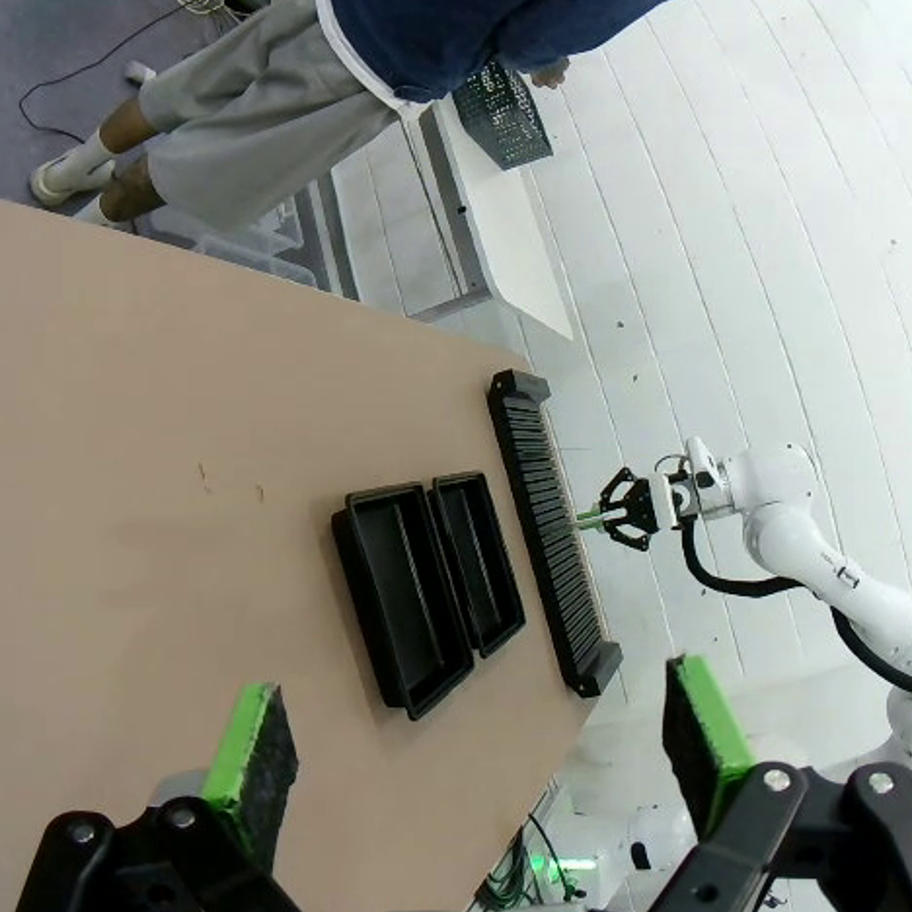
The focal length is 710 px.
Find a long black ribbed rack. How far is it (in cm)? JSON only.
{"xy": [587, 657], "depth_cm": 100.7}
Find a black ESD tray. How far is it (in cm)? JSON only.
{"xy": [384, 531], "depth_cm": 63.5}
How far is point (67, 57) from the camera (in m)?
1.387
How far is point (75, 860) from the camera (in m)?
0.077
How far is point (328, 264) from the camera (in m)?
2.399
